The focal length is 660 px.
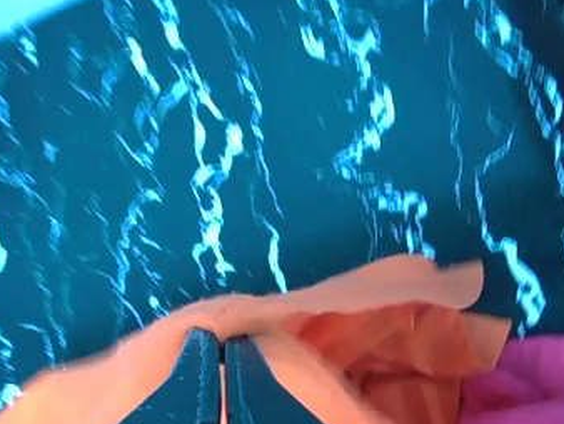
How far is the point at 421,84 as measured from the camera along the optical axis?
0.45 meters

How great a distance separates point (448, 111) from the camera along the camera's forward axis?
441 millimetres

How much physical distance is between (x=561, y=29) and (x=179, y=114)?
266 millimetres

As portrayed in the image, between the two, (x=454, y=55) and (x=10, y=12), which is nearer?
(x=454, y=55)

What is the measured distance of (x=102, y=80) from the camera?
1.730 feet

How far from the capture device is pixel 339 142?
1.495 ft

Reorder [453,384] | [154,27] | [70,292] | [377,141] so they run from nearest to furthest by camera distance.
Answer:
[453,384], [377,141], [70,292], [154,27]

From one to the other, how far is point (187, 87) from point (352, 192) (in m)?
0.16

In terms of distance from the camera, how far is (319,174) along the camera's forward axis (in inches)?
17.83

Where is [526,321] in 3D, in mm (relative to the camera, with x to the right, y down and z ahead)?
(143, 64, 390)

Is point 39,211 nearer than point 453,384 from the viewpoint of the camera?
No

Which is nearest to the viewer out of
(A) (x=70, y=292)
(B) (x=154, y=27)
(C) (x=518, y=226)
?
(C) (x=518, y=226)

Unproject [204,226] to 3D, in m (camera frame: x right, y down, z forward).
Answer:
(-0.056, 0.010, 0.466)

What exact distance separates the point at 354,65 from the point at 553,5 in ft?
0.43

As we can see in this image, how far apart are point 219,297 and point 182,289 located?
29mm

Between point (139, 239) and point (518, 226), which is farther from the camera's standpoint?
point (139, 239)

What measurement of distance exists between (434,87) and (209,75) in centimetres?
16.6

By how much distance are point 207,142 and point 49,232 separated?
5.70 inches

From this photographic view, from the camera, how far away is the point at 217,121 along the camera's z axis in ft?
1.60

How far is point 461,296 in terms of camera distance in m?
0.40

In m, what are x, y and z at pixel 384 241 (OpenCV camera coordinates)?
(0.065, 0.019, 0.428)

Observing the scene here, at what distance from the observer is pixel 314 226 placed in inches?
17.44

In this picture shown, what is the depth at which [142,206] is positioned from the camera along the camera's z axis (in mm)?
484
